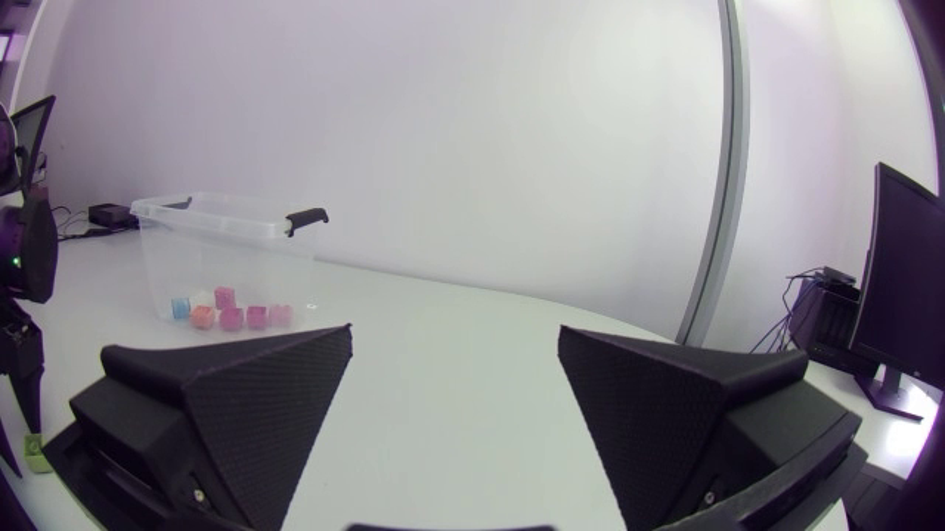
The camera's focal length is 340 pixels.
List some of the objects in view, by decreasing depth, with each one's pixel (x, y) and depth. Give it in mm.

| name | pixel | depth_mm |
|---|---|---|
| pink cube | [279, 316] | 398 |
| pink cube | [257, 316] | 376 |
| pink cube | [232, 317] | 372 |
| pink cube | [203, 317] | 354 |
| blue cube | [180, 307] | 352 |
| pink cube | [225, 297] | 350 |
| clear plastic bin | [216, 251] | 329 |

